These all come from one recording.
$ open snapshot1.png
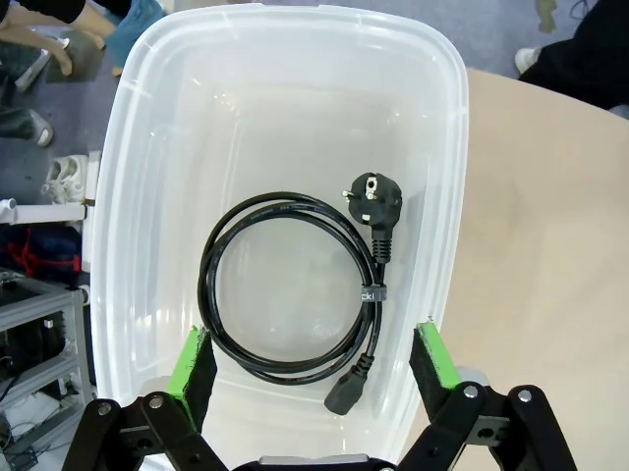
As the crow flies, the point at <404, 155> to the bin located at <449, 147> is ten centimetres.
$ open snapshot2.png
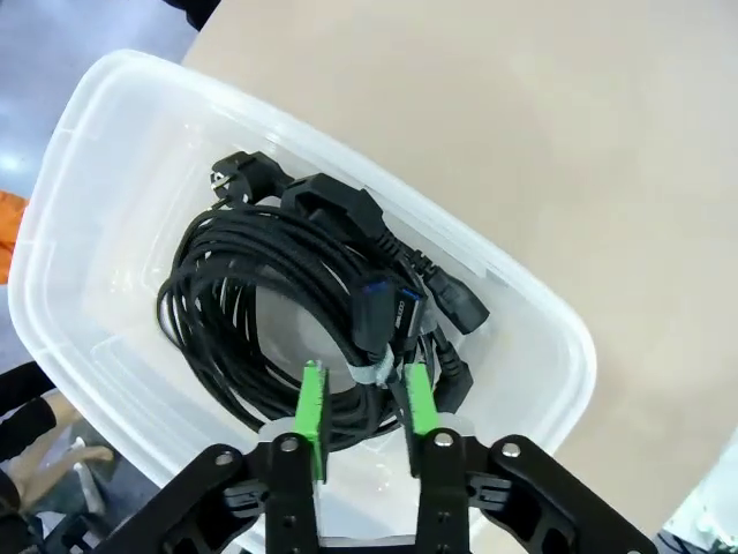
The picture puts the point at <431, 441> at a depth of ten centimetres.
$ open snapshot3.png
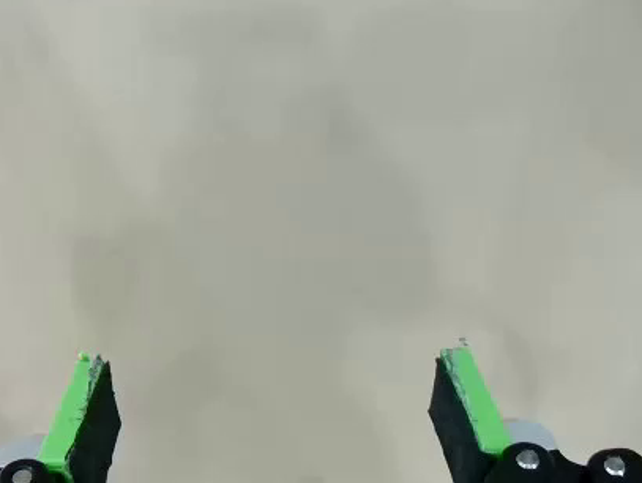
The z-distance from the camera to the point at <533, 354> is twenty-four centimetres.
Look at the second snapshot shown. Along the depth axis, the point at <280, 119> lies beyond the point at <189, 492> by ten centimetres.
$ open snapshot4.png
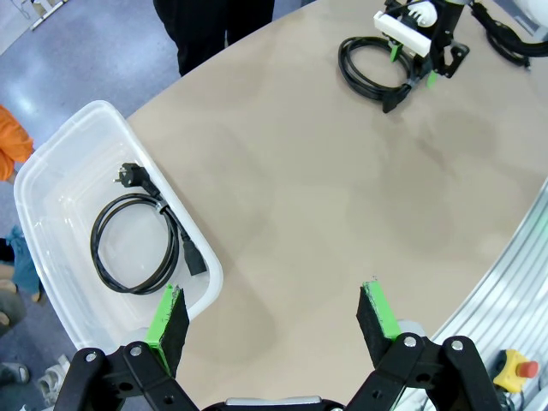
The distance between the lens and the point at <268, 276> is forty-two centimetres.
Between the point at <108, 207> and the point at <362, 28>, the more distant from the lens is the point at <362, 28>.
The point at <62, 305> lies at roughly thirty-one centimetres from the camera.
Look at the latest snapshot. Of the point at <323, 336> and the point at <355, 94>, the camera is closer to the point at <323, 336>.
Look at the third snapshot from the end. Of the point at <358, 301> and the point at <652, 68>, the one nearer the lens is the point at <358, 301>.
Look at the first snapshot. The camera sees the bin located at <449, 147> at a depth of eighteen centimetres.
